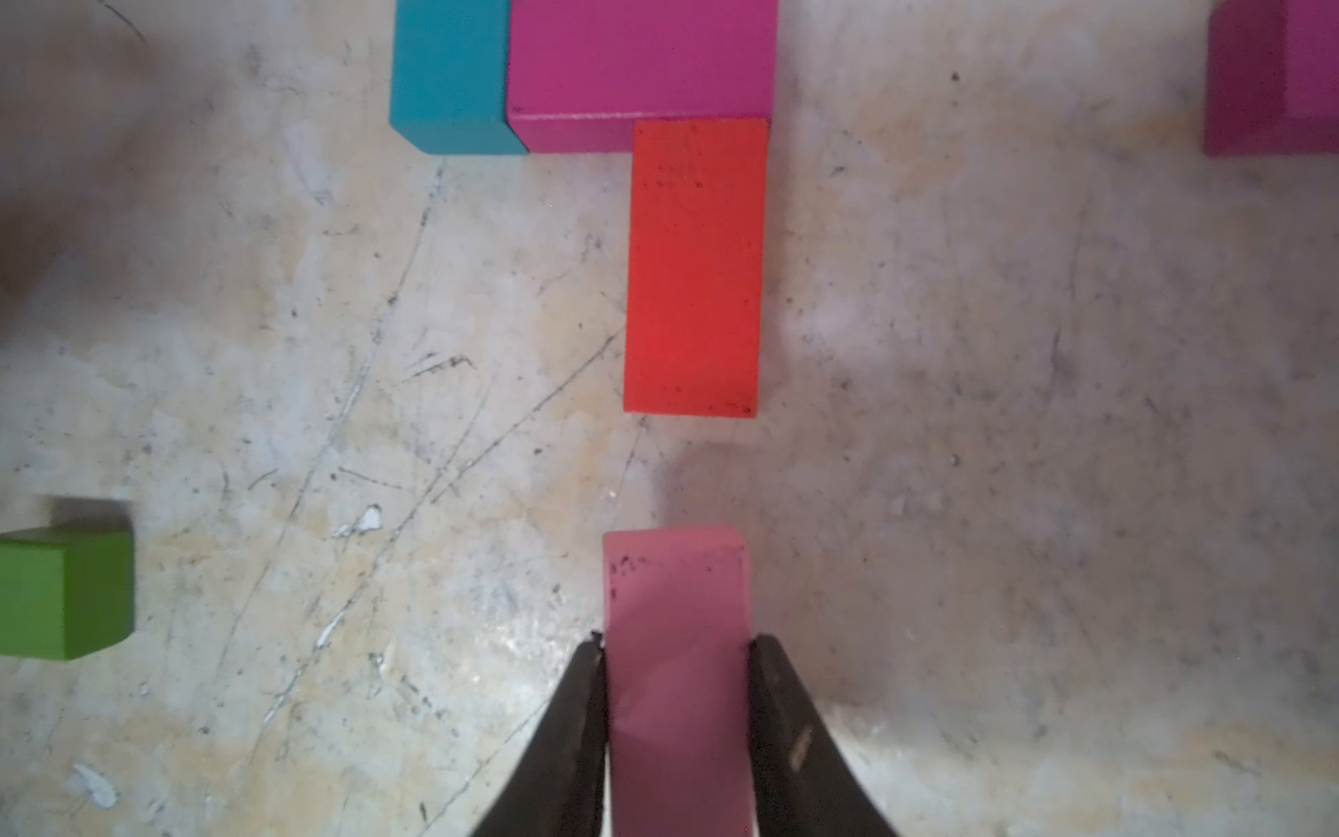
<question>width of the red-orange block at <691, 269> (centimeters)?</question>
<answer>2.9 cm</answer>
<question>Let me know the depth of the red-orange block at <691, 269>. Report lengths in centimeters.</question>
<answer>10.2 cm</answer>
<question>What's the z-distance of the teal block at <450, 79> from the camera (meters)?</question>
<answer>0.109 m</answer>
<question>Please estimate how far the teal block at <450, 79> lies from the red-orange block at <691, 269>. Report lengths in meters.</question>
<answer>0.071 m</answer>
